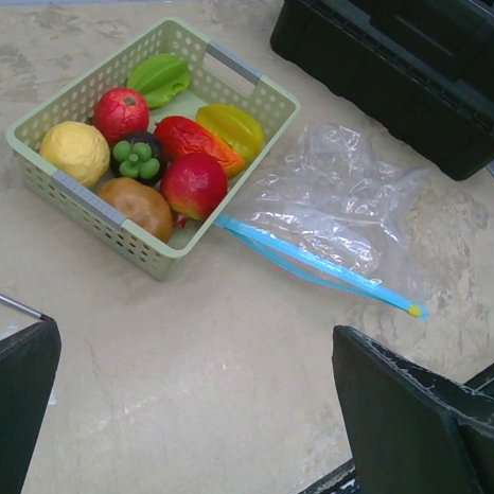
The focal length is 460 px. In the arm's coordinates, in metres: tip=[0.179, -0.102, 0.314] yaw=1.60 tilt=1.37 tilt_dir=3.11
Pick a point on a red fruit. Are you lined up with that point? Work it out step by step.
Red fruit: at (193, 180)
Spot straight below the gripper: (108, 452)
Gap right in the picture ~ 0.052 m
Gap up in the picture ~ 0.261 m
Picture right, in the arm's axes = (cos(yaw), sin(yaw)) = (cos(1.60), sin(1.60)) = (-0.029, 1.000)
Picture up, in the arm's axes = (-sin(yaw), cos(yaw)) = (-1.000, -0.029)
Move = gap right * picture right + gap up * picture up = 0.052 * (-0.029, 1.000) + 0.261 * (-1.000, -0.029) = (-0.263, 0.044) m
Goal = tip + move = (0.179, -0.102) + (-0.263, 0.044) = (-0.084, -0.058) m
Distance to move = sqrt((-0.263)**2 + 0.044**2) = 0.267 m
Lined up (within 0.02 m)? 0.267 >= 0.02, so no
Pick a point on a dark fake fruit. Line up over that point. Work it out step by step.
Dark fake fruit: at (137, 153)
Spot straight below the gripper: (108, 452)
Gap right in the picture ~ -0.011 m (measured in the arm's xy plane; from this camera angle, the point appears right of the landing spot)
Gap up in the picture ~ 0.282 m
Picture right, in the arm's axes = (cos(yaw), sin(yaw)) = (cos(1.60), sin(1.60)) = (-0.029, 1.000)
Picture up, in the arm's axes = (-sin(yaw), cos(yaw)) = (-1.000, -0.029)
Move = gap right * picture right + gap up * picture up = -0.011 * (-0.029, 1.000) + 0.282 * (-1.000, -0.029) = (-0.282, -0.019) m
Goal = tip + move = (0.179, -0.102) + (-0.282, -0.019) = (-0.103, -0.121) m
Distance to move = sqrt((-0.282)**2 + (-0.019)**2) = 0.283 m
Lined up before the move (within 0.02 m)? 0.283 >= 0.02, so no
